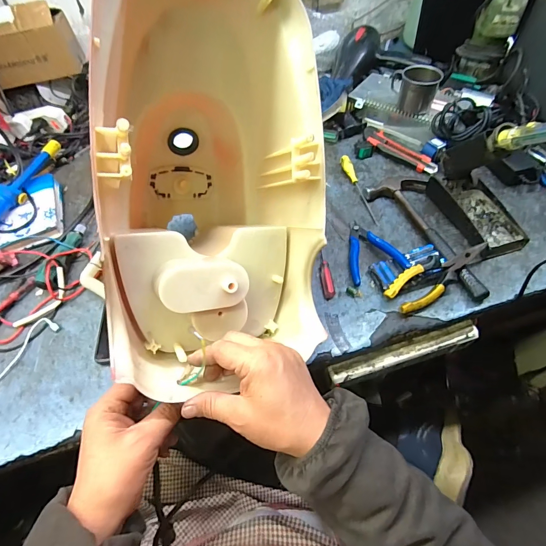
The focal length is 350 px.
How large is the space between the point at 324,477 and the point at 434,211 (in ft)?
1.490

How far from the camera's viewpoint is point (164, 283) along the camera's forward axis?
33.0cm

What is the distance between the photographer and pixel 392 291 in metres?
0.453

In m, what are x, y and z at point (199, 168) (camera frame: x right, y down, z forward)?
(-0.107, -0.154, 0.508)

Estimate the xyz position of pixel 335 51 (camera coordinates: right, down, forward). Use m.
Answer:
(0.150, -0.527, 0.825)

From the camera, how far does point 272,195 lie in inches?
17.85

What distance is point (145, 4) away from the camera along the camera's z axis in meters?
0.309

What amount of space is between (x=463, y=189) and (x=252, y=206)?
350 mm

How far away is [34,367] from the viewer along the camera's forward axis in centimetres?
44.0

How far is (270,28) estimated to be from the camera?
0.348 m

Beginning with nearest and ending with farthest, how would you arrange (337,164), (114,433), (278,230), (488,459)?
(114,433) → (278,230) → (337,164) → (488,459)

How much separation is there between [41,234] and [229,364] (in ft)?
1.412

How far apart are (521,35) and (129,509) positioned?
966 millimetres

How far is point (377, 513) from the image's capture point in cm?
28.5

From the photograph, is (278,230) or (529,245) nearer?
(278,230)

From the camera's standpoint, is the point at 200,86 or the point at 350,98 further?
the point at 350,98

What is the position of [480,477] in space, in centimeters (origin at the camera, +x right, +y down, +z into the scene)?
(62.8, 61.6, 104.8)

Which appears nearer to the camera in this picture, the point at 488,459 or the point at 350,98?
the point at 350,98

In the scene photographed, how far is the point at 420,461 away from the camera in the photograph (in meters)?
0.519

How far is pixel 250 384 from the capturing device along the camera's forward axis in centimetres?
30.8

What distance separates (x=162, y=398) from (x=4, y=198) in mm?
468

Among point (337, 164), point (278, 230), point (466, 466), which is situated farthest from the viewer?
point (337, 164)

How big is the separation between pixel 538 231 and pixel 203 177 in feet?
1.722
